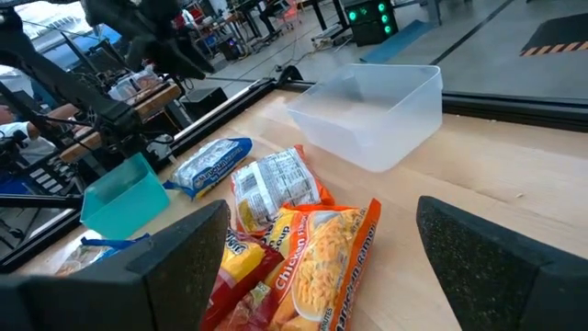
Input: How much left-right adjustment before the fingers are lined up with the red-and-yellow Maruchan packet seen at (277, 180) in inches? Roughly is fine.
Output: left by 1 in
Input: Along the gripper's forward direction, how far do the fingertips have left to the orange-red Maruchan packet seen at (322, 234) in inches? Roughly is fine.
Output: 4 in
Input: Gripper pointing at the orange-red Maruchan packet seen at (322, 234) with under 2 in of offset from its axis?
Output: no
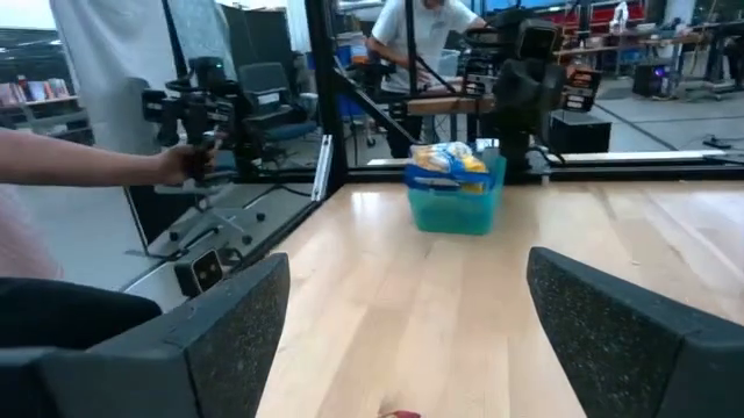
Input: How much left-right adjustment before the fingers are lined up with the teal bin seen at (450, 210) in inches? Roughly is fine.
Output: right by 4 in
Input: Along the gripper's forward direction, how far do the fingertips have left to the teal bin in inches? Roughly is fine.
Output: 16 in
